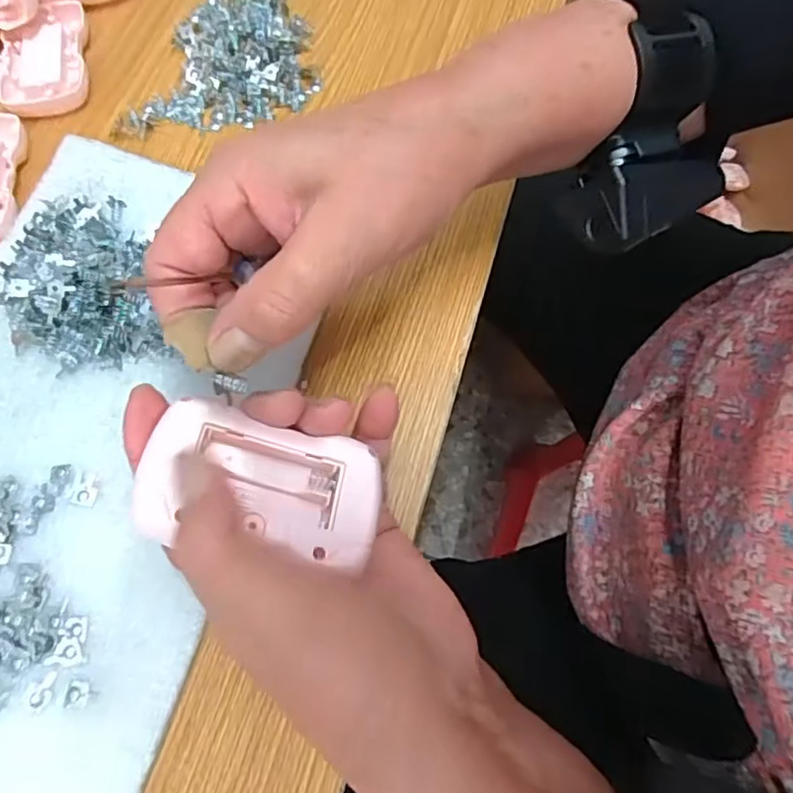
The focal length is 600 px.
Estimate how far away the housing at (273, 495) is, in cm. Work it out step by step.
Endpoints: (136, 467), (382, 499)
Physical size ≈ 8.8 cm
Size in the image = √((382 - 136)² + (499 - 467)²) = 248 px
Depth = focal length × physical size / size in the image = 600 × 8.8 / 248 = 21.3 cm
